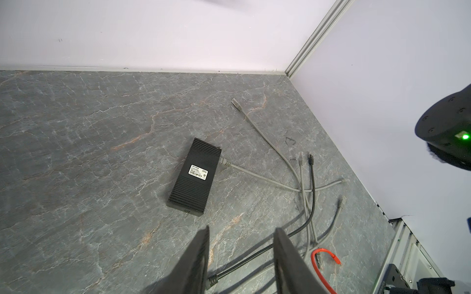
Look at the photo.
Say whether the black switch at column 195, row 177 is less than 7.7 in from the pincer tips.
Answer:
Nope.
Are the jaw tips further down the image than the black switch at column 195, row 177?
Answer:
Yep.
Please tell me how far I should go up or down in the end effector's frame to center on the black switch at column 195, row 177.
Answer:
Down 4.5 in.
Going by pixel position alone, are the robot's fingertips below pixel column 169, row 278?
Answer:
Nope.
